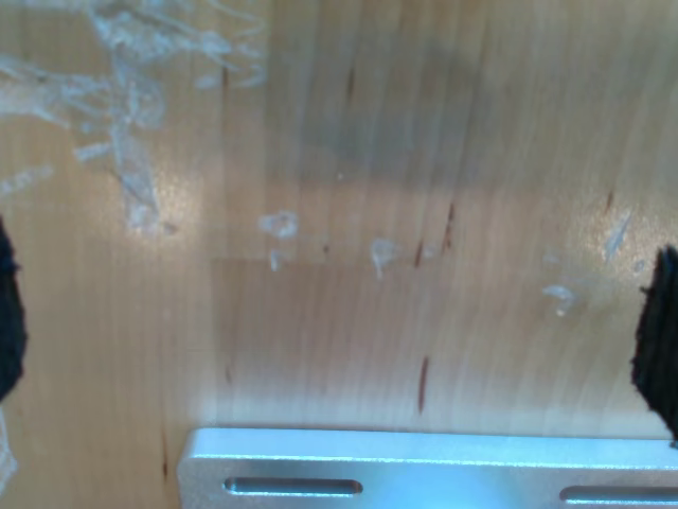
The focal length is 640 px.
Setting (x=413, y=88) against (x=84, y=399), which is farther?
(x=84, y=399)

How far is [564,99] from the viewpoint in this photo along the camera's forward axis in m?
0.103

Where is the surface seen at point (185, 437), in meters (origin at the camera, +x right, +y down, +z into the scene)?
(-0.035, 0.040, 0.142)

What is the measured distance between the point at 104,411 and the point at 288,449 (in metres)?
0.040

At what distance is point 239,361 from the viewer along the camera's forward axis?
0.131m

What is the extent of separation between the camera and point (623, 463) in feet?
0.449

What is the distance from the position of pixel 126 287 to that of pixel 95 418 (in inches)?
1.41

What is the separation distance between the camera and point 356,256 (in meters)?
0.118

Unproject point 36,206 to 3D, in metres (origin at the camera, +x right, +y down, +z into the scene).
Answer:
(-0.054, -0.008, 0.113)

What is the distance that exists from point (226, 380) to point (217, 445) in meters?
0.015

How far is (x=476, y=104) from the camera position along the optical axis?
10.4 cm

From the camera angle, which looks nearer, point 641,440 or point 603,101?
point 603,101

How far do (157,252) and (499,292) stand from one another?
6.4 centimetres

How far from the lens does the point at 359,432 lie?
140mm

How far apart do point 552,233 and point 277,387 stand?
6.3 centimetres

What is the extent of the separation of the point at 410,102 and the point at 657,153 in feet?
0.138

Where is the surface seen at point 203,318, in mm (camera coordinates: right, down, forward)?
(-28, 13, 125)

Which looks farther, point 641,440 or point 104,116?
point 641,440

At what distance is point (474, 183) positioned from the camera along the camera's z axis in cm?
11.1

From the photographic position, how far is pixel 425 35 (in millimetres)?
98

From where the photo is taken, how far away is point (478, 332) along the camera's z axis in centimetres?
12.7
